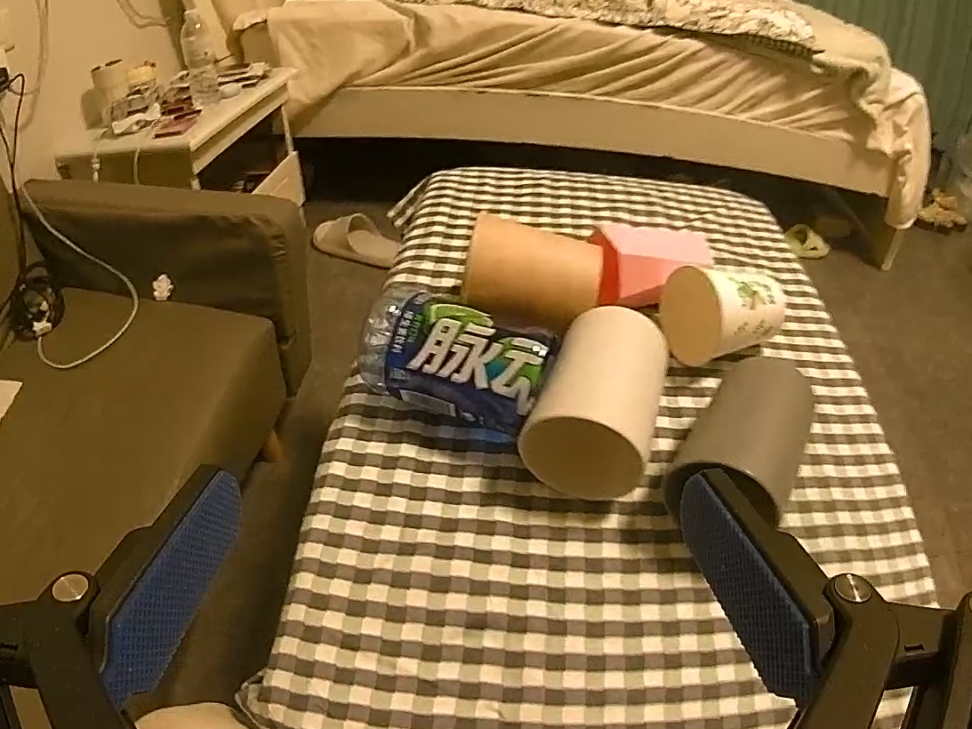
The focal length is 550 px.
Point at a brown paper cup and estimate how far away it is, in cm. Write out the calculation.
Pixel: (535, 276)
Edge pixels: (467, 260), (596, 294)
Span in the image = sqrt((596 - 467)^2 + (294 - 260)^2) = 133 px
Real span ≈ 8.7 cm
Depth = focal length * real span / span in the image = 550 * 8.7 / 133 = 36.0 cm
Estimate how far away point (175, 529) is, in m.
0.08
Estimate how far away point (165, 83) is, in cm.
111.4
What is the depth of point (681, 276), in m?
0.37
